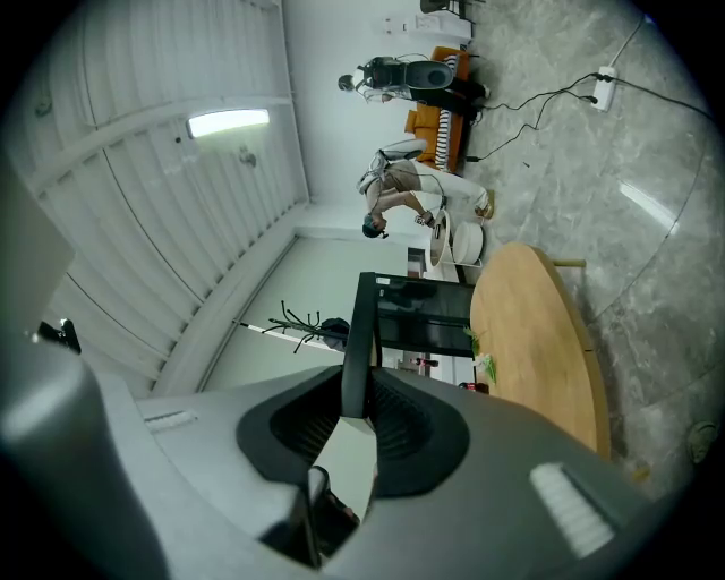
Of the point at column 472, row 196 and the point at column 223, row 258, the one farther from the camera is the point at column 223, row 258.
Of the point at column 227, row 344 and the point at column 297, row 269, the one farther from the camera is the point at column 297, row 269.
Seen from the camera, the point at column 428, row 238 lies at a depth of 2.36 m.
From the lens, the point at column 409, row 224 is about 2.52 m away.
